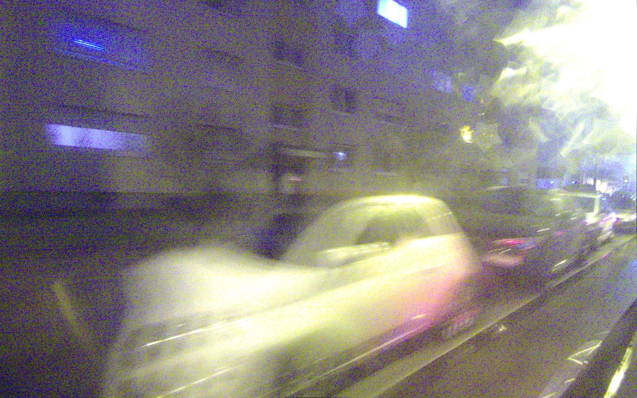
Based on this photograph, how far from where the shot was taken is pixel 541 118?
3112cm

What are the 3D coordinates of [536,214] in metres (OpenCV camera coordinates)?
(3.66, 0.30, 5.41)

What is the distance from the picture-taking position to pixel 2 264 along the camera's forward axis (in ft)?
16.3

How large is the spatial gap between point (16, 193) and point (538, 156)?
3690cm

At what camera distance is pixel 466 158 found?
77.0 feet

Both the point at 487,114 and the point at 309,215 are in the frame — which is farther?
the point at 487,114

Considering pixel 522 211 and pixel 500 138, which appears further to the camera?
pixel 500 138

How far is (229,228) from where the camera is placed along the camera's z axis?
10.7ft

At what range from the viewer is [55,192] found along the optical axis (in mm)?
9856

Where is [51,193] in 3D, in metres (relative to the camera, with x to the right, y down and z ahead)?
(-7.83, -0.05, 9.83)

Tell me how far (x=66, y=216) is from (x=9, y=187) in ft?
7.15

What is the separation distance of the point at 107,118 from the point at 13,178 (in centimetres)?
297

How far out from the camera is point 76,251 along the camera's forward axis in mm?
5924

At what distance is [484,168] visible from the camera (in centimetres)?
2482

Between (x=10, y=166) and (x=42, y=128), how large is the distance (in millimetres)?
1320

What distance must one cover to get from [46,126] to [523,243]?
12.2 m

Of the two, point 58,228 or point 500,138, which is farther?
point 500,138

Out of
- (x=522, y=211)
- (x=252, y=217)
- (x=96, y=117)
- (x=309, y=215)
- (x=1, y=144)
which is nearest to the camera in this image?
(x=309, y=215)

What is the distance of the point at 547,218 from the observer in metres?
5.43

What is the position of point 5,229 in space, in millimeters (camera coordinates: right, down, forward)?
(-6150, 649, 6561)

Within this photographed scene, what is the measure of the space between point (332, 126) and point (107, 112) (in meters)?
9.29

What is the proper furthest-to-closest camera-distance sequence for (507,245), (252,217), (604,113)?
(604,113) > (507,245) > (252,217)

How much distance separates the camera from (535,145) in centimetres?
3063
